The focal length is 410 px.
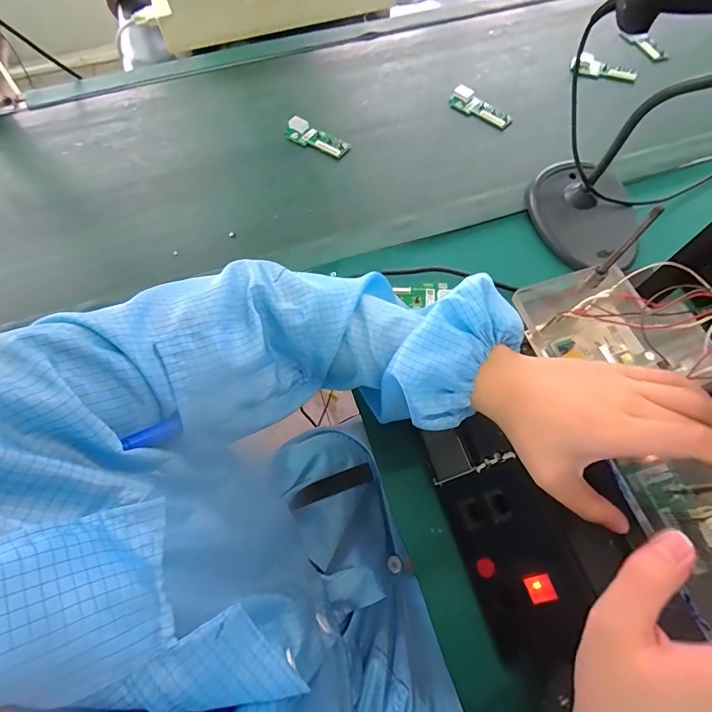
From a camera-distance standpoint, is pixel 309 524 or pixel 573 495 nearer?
pixel 573 495

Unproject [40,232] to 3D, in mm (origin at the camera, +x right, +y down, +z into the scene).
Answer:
(-407, -160, 520)

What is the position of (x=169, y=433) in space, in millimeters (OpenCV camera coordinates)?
(-117, 48, 258)

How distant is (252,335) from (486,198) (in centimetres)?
38.6

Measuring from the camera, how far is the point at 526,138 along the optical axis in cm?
58.5

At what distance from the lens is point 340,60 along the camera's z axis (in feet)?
2.150

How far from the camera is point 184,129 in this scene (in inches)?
23.62

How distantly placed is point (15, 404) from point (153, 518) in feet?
0.263

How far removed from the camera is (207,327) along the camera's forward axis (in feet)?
0.890

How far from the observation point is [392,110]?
0.600 meters

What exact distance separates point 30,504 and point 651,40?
97.8 centimetres

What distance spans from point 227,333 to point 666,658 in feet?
0.944

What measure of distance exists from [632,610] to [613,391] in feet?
0.381

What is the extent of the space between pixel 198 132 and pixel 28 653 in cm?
64.0

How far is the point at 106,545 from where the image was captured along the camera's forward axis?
0.185m

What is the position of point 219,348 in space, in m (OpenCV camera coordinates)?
(-0.091, -0.005, 0.272)

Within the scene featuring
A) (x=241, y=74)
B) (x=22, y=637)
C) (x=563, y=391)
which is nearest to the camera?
(x=22, y=637)

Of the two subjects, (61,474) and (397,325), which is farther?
(397,325)

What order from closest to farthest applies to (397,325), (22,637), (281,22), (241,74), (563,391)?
(22,637), (563,391), (397,325), (241,74), (281,22)

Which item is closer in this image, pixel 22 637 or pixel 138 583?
pixel 22 637

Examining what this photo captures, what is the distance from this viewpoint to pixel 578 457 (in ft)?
0.823

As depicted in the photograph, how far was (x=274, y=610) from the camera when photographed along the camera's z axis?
10.65 inches

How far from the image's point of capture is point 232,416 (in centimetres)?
29.8
